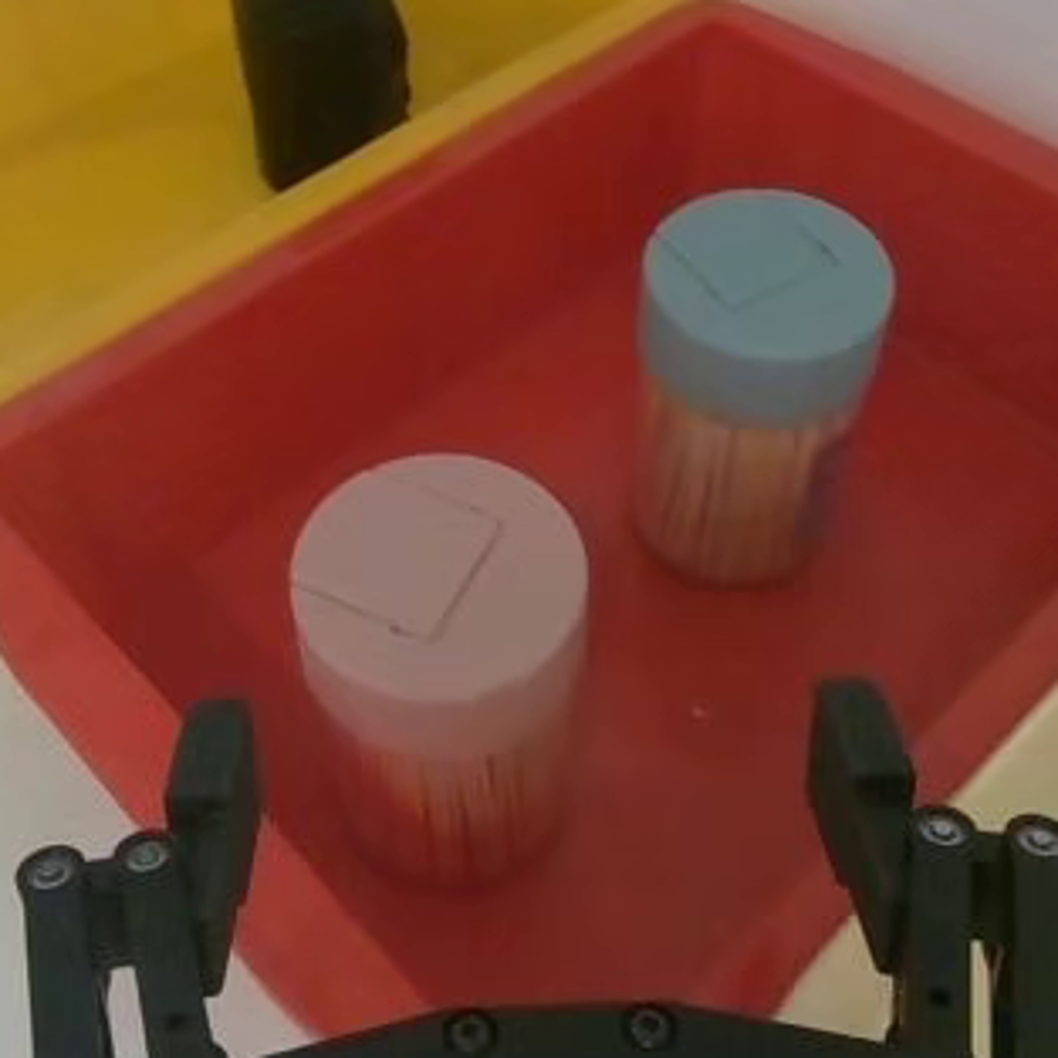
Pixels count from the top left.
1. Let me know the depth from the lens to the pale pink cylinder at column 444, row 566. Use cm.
Approx. 22.5 centimetres
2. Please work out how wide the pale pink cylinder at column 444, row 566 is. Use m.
Approx. 0.046 metres
